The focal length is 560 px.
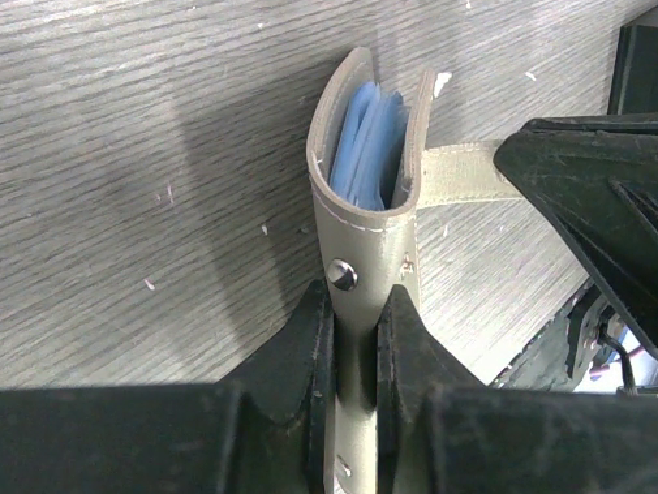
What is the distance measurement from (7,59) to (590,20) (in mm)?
247

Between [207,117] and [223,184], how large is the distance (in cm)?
1.8

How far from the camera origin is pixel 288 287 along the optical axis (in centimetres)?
17.3

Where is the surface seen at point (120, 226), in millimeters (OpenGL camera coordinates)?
(-46, 5, -127)

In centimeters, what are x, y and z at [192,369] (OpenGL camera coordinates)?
(-3.7, -3.3, -15.7)

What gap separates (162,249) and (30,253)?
0.029 metres

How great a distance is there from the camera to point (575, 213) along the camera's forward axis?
6.40 inches

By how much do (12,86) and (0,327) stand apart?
0.158 feet

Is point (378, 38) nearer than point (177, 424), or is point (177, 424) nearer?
point (177, 424)

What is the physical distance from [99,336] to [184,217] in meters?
0.034

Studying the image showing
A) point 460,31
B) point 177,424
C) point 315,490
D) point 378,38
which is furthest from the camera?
point 460,31

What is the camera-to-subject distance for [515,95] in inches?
8.99

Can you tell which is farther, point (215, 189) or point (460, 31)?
point (460, 31)

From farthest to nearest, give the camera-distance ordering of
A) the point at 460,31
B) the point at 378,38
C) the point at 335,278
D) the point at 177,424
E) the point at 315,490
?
the point at 460,31 → the point at 378,38 → the point at 335,278 → the point at 315,490 → the point at 177,424

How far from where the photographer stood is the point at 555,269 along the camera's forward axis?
336 mm

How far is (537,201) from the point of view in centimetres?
16.8

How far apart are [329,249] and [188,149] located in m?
0.046

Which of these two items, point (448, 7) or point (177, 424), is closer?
point (177, 424)

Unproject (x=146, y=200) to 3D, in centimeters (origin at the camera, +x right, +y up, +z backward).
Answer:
(-4.1, 1.1, -12.9)

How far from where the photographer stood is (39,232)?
0.379ft

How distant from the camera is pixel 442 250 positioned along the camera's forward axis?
23.2 centimetres

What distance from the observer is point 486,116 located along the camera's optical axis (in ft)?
0.717

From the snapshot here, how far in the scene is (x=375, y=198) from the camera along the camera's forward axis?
126mm
